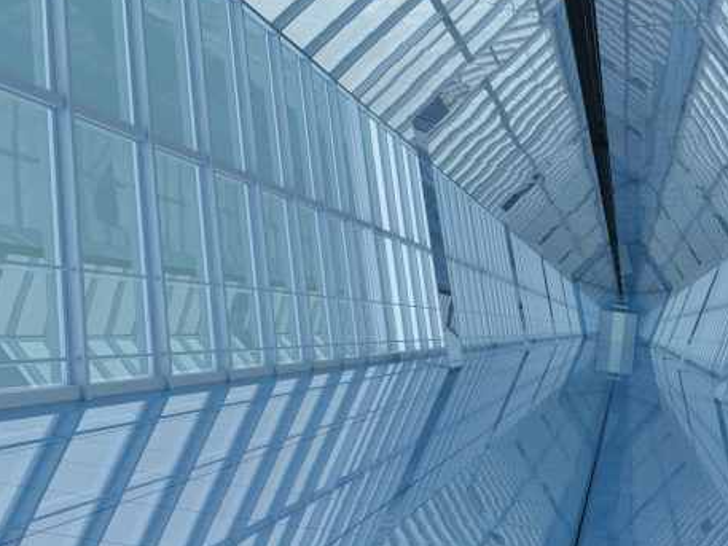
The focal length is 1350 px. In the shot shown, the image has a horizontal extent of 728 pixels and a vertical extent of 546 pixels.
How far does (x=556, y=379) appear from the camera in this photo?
2559 centimetres

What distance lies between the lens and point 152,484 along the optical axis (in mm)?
7383

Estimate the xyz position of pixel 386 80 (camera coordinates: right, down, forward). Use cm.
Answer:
(30, -289, 2092)

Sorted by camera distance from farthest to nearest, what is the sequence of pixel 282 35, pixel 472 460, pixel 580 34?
pixel 282 35, pixel 580 34, pixel 472 460

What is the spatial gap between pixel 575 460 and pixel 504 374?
544 inches

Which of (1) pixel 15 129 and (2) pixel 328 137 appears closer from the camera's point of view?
(1) pixel 15 129

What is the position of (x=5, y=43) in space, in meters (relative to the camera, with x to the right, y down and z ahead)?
(-9.11, -5.81, 35.32)

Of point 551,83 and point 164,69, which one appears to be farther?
point 164,69

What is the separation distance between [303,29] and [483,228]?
26.7 metres

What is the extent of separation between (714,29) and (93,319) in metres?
20.4

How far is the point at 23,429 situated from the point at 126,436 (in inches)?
24.5

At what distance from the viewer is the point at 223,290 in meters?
15.3

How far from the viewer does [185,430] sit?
1000 cm

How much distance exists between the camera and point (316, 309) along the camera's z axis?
3369 centimetres

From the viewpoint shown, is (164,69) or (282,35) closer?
(282,35)

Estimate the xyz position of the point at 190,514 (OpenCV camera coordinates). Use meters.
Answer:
(-0.74, 1.00, 6.62)

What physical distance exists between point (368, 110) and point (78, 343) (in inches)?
593

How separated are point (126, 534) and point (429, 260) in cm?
1972

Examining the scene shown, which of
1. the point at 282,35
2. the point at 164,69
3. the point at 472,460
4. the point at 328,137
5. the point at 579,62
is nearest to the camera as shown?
the point at 472,460

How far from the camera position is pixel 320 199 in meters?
21.4

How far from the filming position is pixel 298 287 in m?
19.3

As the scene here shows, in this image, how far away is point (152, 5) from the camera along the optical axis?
112ft

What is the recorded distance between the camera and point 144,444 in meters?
8.95
